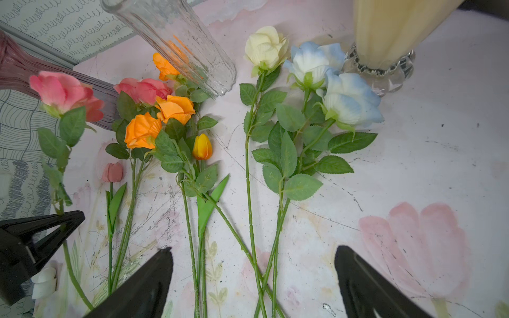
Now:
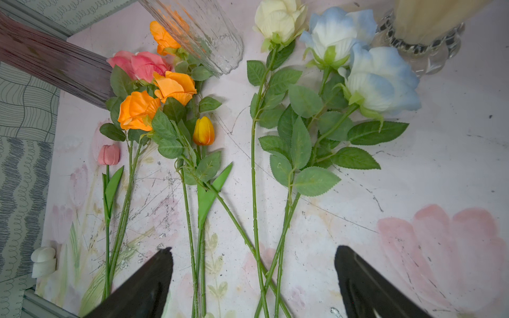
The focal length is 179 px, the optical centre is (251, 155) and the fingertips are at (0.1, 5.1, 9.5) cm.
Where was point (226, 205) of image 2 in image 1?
[223, 214]
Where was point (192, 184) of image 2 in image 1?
[192, 195]
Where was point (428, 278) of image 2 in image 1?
[405, 268]
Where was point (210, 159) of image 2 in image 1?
[208, 172]
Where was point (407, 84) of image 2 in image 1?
[370, 102]
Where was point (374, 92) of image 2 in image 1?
[345, 109]
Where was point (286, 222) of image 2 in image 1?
[278, 226]
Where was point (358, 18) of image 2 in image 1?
[329, 50]
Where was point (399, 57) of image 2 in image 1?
[362, 81]
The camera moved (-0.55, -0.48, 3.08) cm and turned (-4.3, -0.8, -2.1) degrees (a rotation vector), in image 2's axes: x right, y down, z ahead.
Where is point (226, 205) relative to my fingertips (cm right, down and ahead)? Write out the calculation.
Same point in image 1: (223, 214)
Lens distortion: small
With the camera's turn undone = (223, 214) rotated by (4.3, 0.8, 2.1) degrees = (224, 198)
Parallax in y = 198 - 205 = -7 px, too small to triangulate
Estimated depth: about 28.1 cm
Right of the camera: about -4.0 cm
Down from the camera: about 7.4 cm
From the fingertips = (right, down, depth) - fingertips = (-4.0, 7.4, 28.1) - (0.1, 5.1, 9.5) = (-4.1, 2.3, 18.6) cm
Would closing now pinch that exact spot? no
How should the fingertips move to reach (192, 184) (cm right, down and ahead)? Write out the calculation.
Same point in image 1: (192, 195)
Lens distortion: small
With the camera's turn undone = (192, 195) rotated by (4.3, 0.8, 2.1) degrees = (194, 179)
Parallax in y = 179 - 184 = -5 px, too small to triangulate
Estimated depth: about 30.6 cm
Right of the camera: about -10.1 cm
Down from the camera: about 4.6 cm
From the fingertips = (right, down, depth) - fingertips = (-10.1, 4.6, 30.6) - (0.1, 5.1, 9.5) = (-10.2, -0.5, 21.1) cm
Would closing now pinch that exact spot? no
